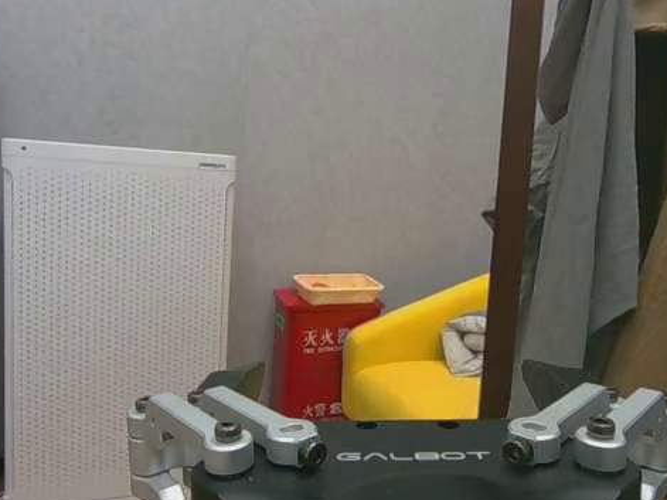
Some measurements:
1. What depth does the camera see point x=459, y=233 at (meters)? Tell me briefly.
1.93 m, roughly.
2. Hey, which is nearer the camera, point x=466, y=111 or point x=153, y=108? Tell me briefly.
Point x=153, y=108 is closer to the camera.
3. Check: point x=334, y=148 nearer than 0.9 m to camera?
No
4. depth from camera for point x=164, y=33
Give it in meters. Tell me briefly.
Point x=164, y=33 sits about 1.53 m away.
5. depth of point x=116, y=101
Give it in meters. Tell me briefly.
I'd say 1.51 m.
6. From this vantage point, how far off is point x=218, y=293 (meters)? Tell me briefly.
Depth: 1.32 m.
